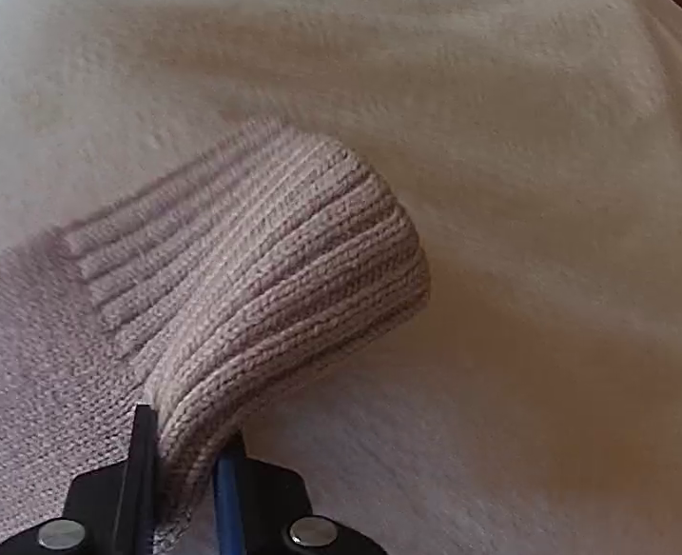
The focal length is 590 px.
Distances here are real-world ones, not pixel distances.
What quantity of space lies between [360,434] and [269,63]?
0.143 metres

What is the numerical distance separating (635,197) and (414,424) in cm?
18.4

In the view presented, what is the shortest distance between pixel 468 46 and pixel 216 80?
14.3cm

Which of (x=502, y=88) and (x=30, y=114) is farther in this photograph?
(x=502, y=88)

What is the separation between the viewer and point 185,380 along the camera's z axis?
106 mm

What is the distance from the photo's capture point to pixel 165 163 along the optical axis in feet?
0.526

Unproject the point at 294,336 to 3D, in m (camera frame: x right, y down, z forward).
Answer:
(-0.009, 0.011, 0.113)

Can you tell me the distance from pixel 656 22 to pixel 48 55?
0.375m

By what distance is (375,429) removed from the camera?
0.154m

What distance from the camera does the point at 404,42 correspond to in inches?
10.02

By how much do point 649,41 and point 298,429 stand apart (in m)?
0.334

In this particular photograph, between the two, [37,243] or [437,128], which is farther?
[437,128]

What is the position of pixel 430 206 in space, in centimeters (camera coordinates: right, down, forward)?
(3.4, -2.6, 21.7)

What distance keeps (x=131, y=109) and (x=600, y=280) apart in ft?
0.647

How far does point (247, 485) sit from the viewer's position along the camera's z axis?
9.0 centimetres

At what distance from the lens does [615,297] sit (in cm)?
23.4

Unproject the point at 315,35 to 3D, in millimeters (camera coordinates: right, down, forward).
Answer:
(-7, -103, 238)

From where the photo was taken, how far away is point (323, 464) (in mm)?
147

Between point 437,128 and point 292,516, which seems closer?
point 292,516

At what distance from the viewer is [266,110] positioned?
0.197m

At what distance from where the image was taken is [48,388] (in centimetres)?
12.9

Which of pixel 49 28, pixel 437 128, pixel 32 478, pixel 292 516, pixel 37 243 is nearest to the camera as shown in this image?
pixel 292 516

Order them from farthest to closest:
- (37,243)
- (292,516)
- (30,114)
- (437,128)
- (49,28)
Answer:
(437,128), (49,28), (30,114), (37,243), (292,516)
